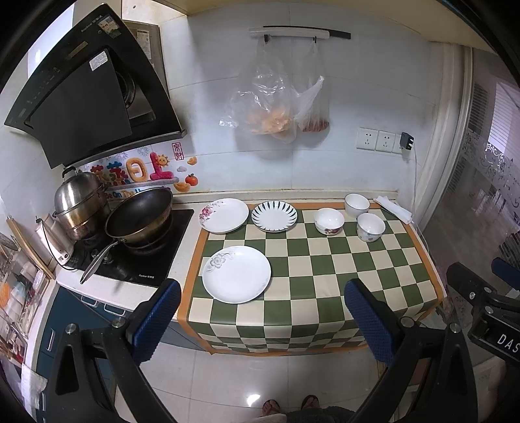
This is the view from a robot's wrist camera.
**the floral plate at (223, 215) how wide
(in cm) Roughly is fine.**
21 cm

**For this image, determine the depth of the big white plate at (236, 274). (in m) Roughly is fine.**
0.61 m

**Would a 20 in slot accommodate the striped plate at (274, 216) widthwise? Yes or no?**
yes

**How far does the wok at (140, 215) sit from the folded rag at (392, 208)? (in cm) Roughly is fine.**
112 cm

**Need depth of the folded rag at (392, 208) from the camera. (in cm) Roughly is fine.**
77 cm

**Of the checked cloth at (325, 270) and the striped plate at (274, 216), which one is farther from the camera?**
the striped plate

